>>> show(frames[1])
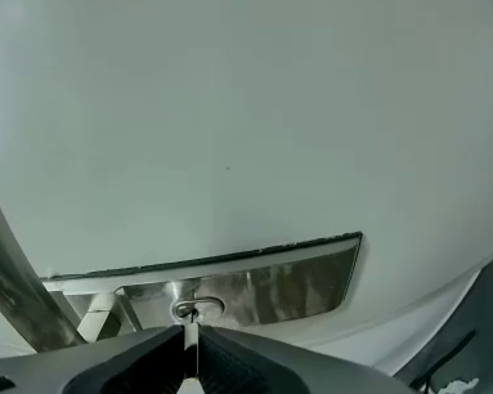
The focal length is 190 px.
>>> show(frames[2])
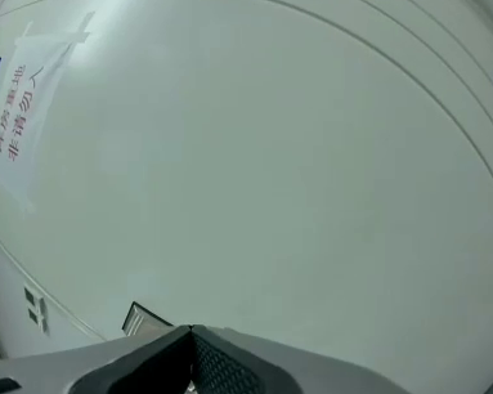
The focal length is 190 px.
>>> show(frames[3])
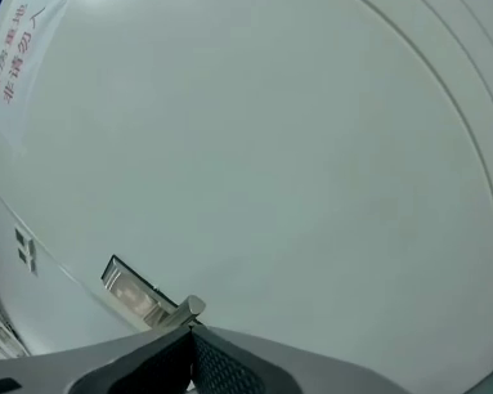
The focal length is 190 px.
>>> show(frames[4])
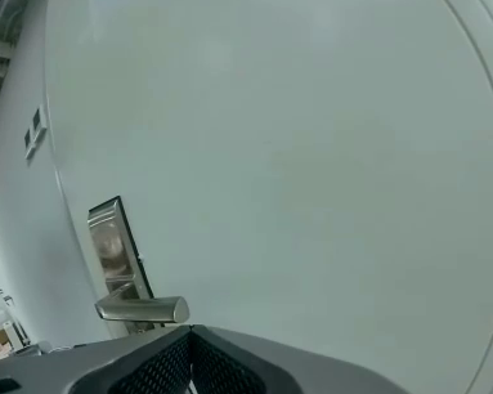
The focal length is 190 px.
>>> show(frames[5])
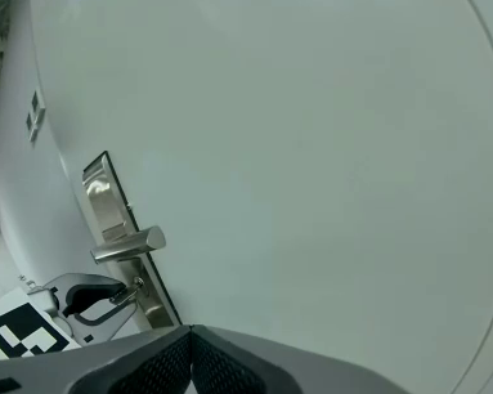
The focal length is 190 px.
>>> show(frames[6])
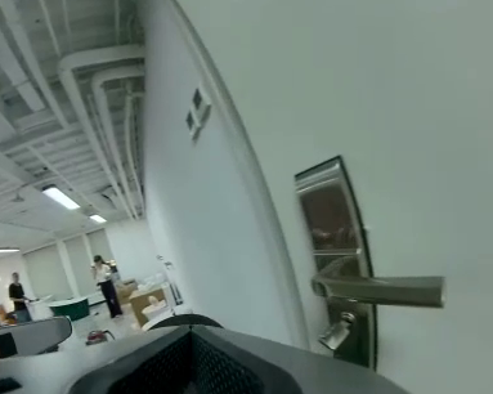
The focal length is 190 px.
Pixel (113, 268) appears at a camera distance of 362 centimetres.
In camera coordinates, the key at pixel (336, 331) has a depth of 22 centimetres.
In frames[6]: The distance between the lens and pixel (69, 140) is 159 centimetres.
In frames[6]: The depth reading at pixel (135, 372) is 5 centimetres.
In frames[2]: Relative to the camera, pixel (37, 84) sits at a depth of 20 centimetres.
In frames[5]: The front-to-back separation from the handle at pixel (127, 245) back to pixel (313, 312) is 3 centimetres.
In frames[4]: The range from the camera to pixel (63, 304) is 41 centimetres.
